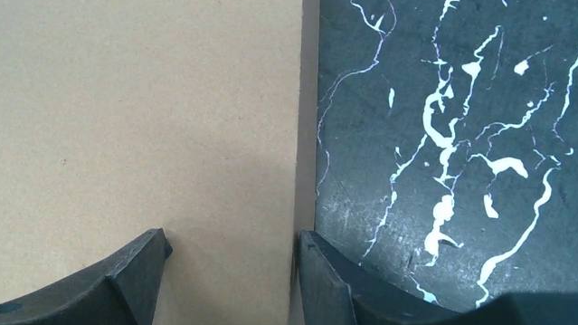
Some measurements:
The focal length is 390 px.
Q1. Would lining up on the cardboard located at (x=117, y=118) mean heading right? Return JSON.
A1. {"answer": false}

Q2. What distance along the pointing axis separates the jaws from the cardboard located at (x=117, y=118) (millimetres)? Return JSON.
A2. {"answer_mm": 54}

